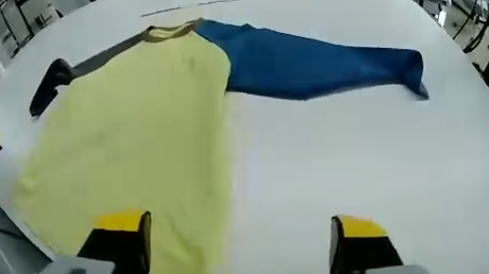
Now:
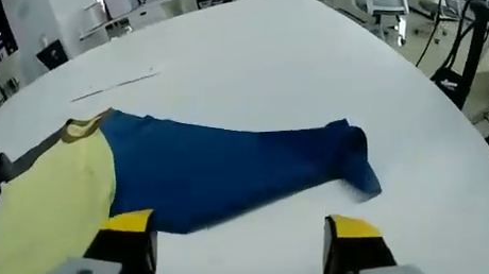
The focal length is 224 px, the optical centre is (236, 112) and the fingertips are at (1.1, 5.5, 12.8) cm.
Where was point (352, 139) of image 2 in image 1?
[414, 59]
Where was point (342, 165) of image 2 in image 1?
[404, 75]
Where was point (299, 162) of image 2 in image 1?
[373, 68]
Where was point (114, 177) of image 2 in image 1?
[227, 62]
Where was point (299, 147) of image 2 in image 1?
[374, 59]
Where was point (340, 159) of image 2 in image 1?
[403, 71]
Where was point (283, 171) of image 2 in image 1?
[365, 71]
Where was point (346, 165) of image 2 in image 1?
[406, 75]
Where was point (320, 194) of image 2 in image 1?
[386, 91]
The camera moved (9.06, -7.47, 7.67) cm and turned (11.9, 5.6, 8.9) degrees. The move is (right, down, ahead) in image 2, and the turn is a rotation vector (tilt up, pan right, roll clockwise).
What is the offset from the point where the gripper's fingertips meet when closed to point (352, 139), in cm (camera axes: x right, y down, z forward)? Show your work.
In image 1: (414, 59)
Lens distortion: too large to triangulate
Depth: about 16.8 cm
Right of the camera: about 9.6 cm
Down from the camera: about 2.2 cm
Offset = (right, down, depth) - fingertips = (9.6, 2.2, 16.8) - (1.1, 5.5, 12.8) = (8.5, -3.3, 4.0) cm
If I closed now, would that point be between the fingertips? no
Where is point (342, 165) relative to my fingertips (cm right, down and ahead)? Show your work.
In image 1: (404, 75)
Lens distortion: too large to triangulate
Depth: about 17.2 cm
Right of the camera: about 9.0 cm
Down from the camera: about 4.5 cm
Offset = (right, down, depth) - fingertips = (9.0, 4.5, 17.2) - (1.1, 5.5, 12.8) = (7.9, -1.0, 4.4) cm
If I closed now, would that point be between the fingertips? no
